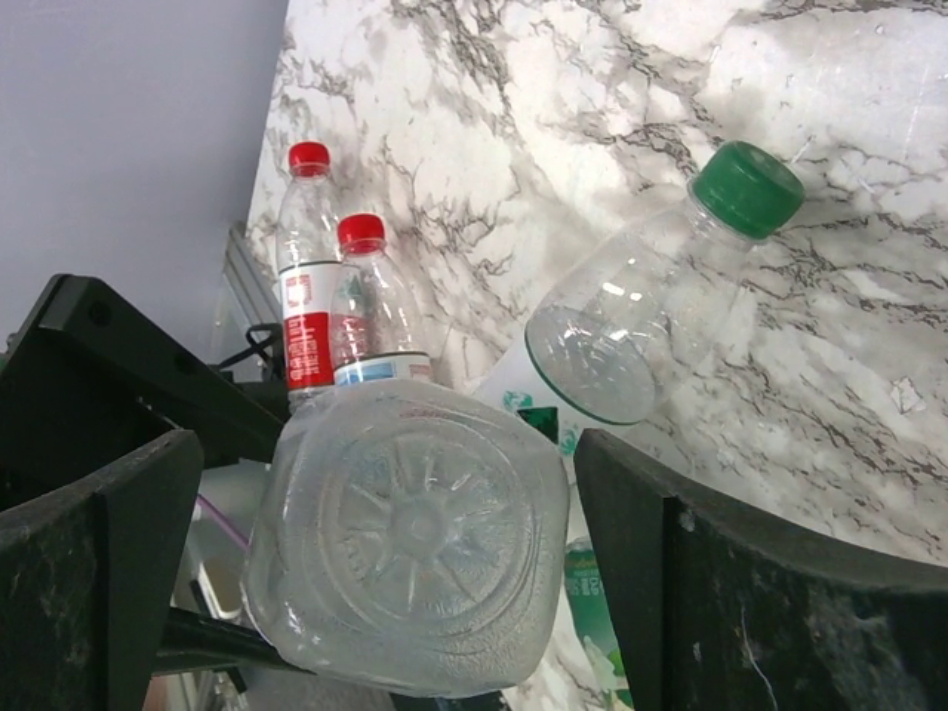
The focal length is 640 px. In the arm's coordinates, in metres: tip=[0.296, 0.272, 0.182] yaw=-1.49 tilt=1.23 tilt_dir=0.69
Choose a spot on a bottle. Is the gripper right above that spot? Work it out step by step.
Bottle: pixel (375, 322)
Going straight down, the gripper lands at: (775, 407)
Error right in the picture ≈ -0.264 m
Error up in the picture ≈ 0.047 m
Picture right, in the arm's axes = (cos(yaw), sin(yaw)) = (cos(-1.49), sin(-1.49)) = (0.081, -0.997)
Picture up, in the arm's axes = (-sin(yaw), cos(yaw)) = (0.997, 0.081)
Move = error right · picture right + error up · picture up = -0.264 · (0.081, -0.997) + 0.047 · (0.997, 0.081) = (0.025, 0.267) m
New position = tip + move = (0.296, 0.272) + (0.025, 0.267) = (0.321, 0.539) m
Distance to move = √(0.025² + 0.267²) = 0.268 m
Lined up (within 0.02 m)? 0.268 ≥ 0.02, so no
